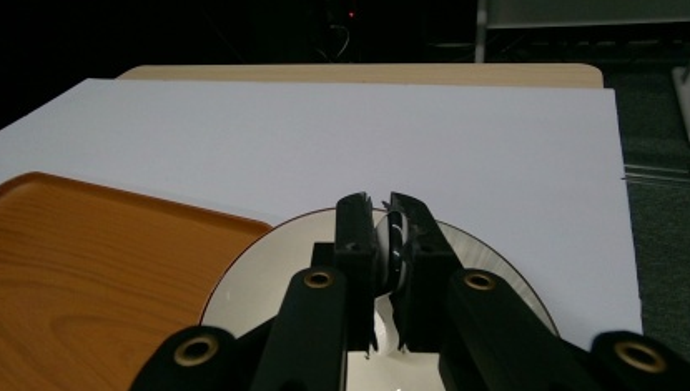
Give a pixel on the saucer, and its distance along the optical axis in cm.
(265, 270), 18.0 centimetres
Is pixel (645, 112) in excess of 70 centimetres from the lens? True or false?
true
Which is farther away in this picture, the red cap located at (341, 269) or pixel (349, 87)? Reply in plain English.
I'd need a view that shows the red cap, and this one doesn't.
